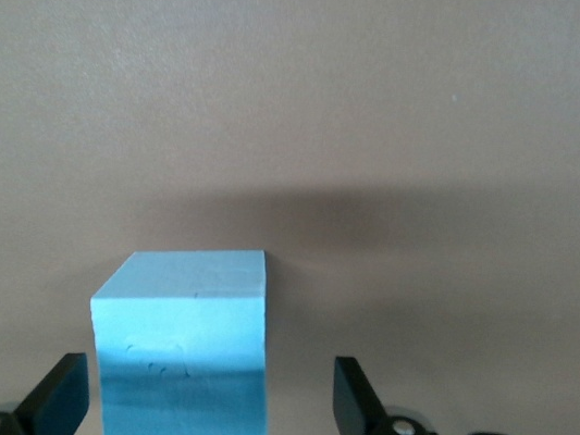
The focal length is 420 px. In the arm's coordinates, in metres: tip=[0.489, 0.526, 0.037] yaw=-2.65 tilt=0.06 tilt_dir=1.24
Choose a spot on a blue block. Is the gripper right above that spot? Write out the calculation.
Blue block: pixel (183, 352)
Going straight down, the gripper lands at: (214, 364)
Gap right in the image ≈ -0.008 m
Gap up in the image ≈ 0.017 m
Image right, in the arm's axes = (cos(yaw), sin(yaw)) = (cos(-2.65), sin(-2.65)) = (-0.882, -0.472)
Image up, in the arm's axes = (-sin(yaw), cos(yaw)) = (0.472, -0.882)
Move = gap right · image right + gap up · image up = -0.008 · (-0.882, -0.472) + 0.017 · (0.472, -0.882) = (0.015, -0.011) m
Target = tip + move = (0.489, 0.526) + (0.015, -0.011) = (0.504, 0.515) m
Distance to move = √(0.015² + (-0.011)²) = 0.019 m
Lined up (within 0.02 m)? 0.019 < 0.02, so yes
